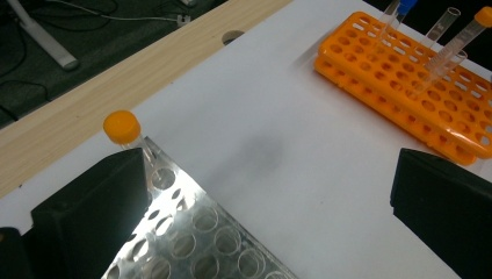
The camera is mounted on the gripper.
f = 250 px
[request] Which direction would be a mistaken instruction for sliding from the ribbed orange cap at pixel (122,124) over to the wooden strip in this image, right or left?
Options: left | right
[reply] right
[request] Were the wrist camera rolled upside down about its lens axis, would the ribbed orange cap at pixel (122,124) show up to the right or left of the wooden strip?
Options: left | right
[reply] left
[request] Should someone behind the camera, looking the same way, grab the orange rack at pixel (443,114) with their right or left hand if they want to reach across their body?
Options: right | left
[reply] left
